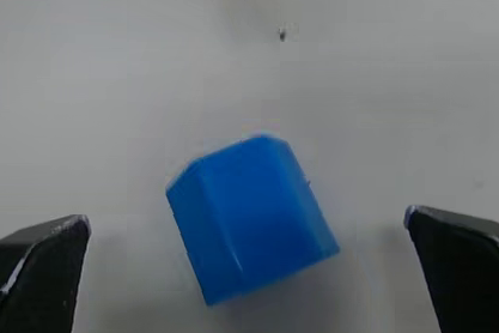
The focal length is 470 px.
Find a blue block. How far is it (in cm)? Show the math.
Pixel: (251, 217)
Edge pixels: (222, 150), (274, 281)
Span in pixels = √((274 − 222)² + (281 − 150)²) = 141 px
Physical span ≈ 3.0 cm
Depth = focal length × physical span ÷ span in pixels = 470 × 3.0 ÷ 141 = 10.0 cm
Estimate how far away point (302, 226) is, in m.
0.095
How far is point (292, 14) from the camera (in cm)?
13.6
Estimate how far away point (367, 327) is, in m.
0.107
